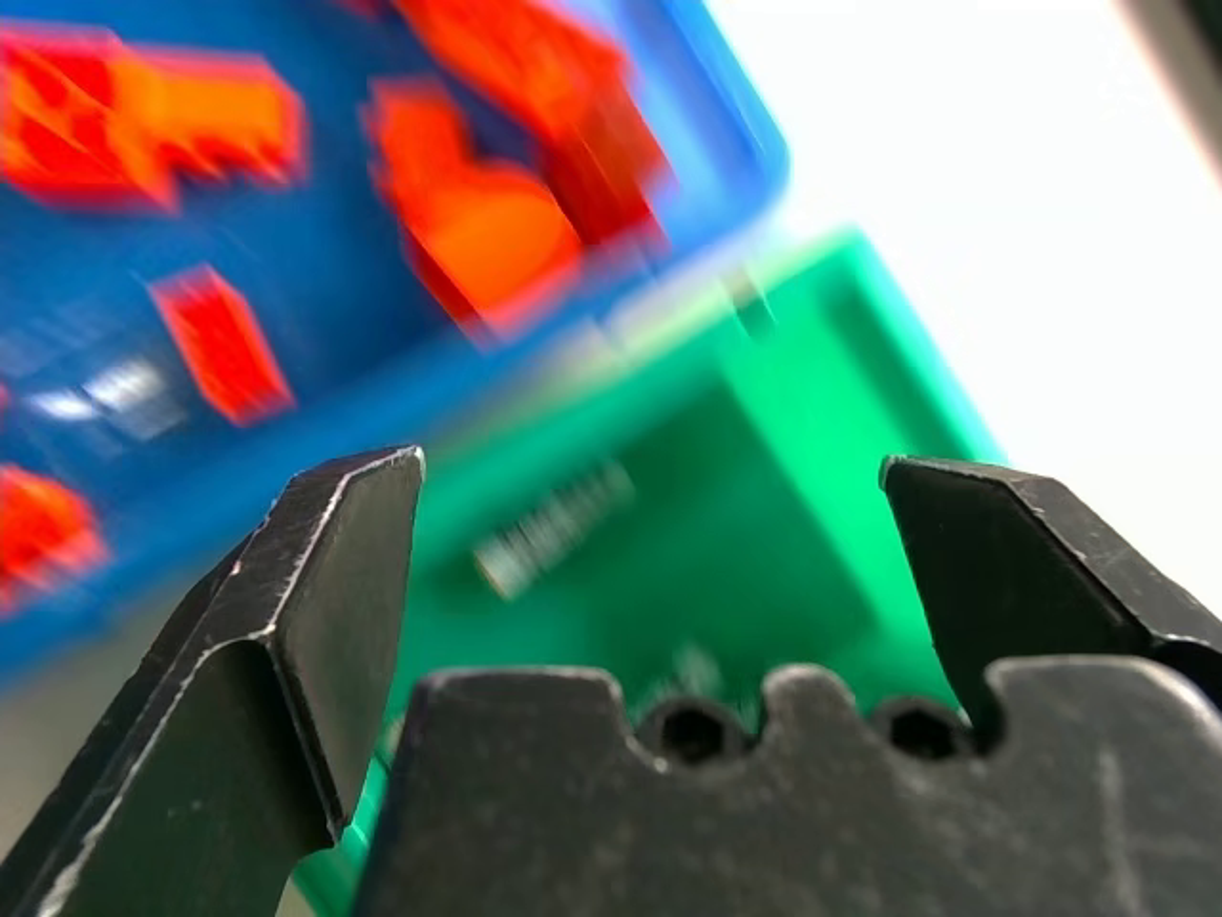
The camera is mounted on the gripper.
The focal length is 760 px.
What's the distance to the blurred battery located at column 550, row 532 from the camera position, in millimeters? 186
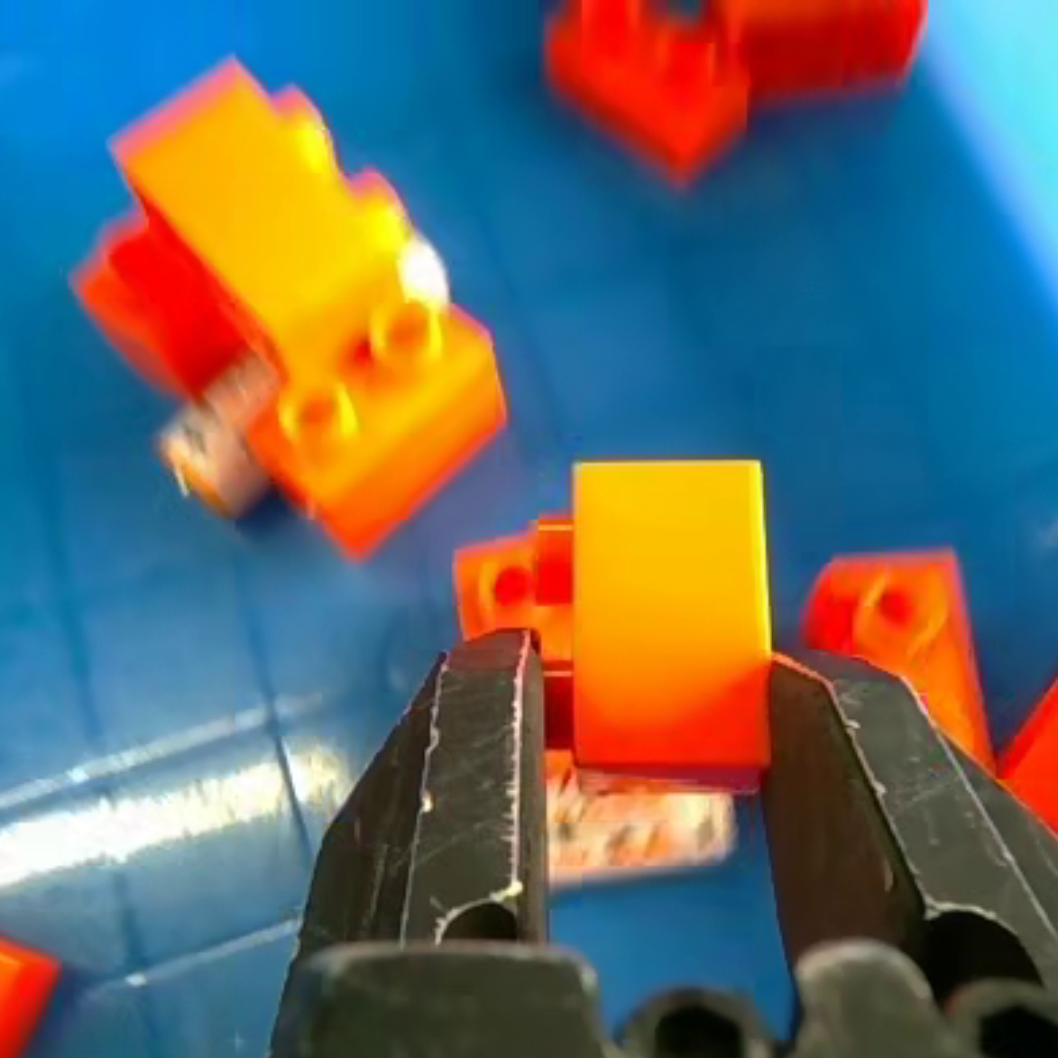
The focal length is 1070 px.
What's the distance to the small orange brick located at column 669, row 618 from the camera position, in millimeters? 98
